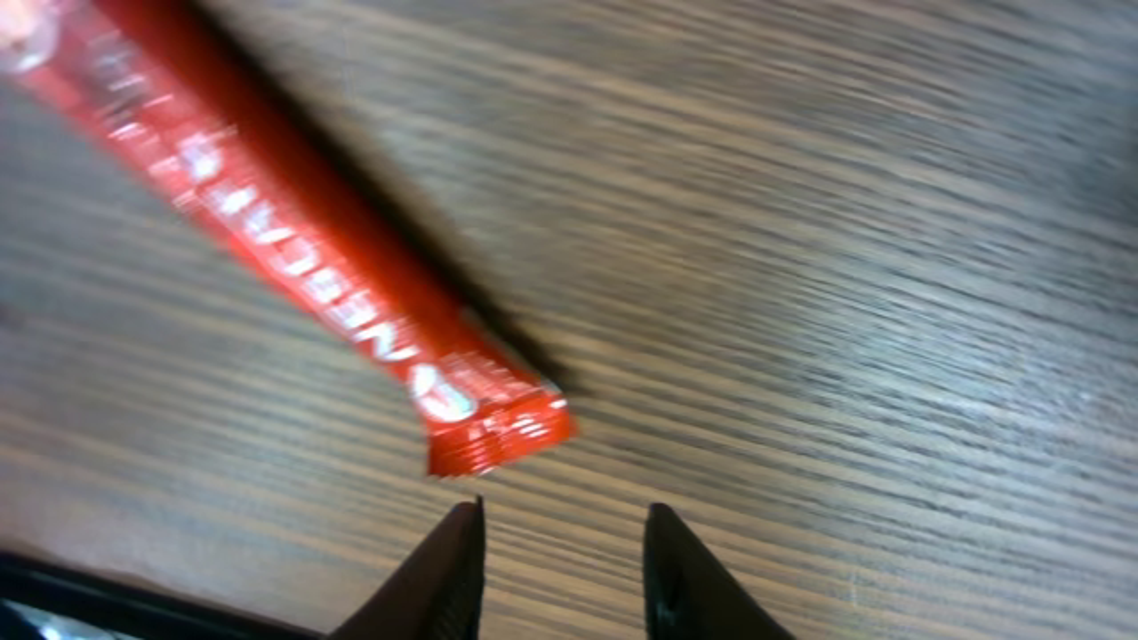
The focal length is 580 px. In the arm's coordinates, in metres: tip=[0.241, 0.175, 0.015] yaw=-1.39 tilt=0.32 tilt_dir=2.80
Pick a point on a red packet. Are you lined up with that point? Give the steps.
Red packet: at (120, 61)
Where the gripper would land: (587, 400)
Error right in the image: about -0.064 m
Error up in the image: about 0.065 m
Image right, in the arm's axes = (cos(yaw), sin(yaw)) = (cos(-1.39), sin(-1.39)) = (0.180, -0.984)
Image up, in the arm's axes = (-sin(yaw), cos(yaw)) = (0.984, 0.180)
Move = error right * image right + error up * image up = -0.064 * (0.180, -0.984) + 0.065 * (0.984, 0.180) = (0.052, 0.075) m
Goal = tip + move = (0.241, 0.175) + (0.052, 0.075) = (0.293, 0.250) m
Distance to move = sqrt(0.052^2 + 0.075^2) = 0.091 m
Lined up (within 0.02 m)? 0.091 >= 0.02, so no
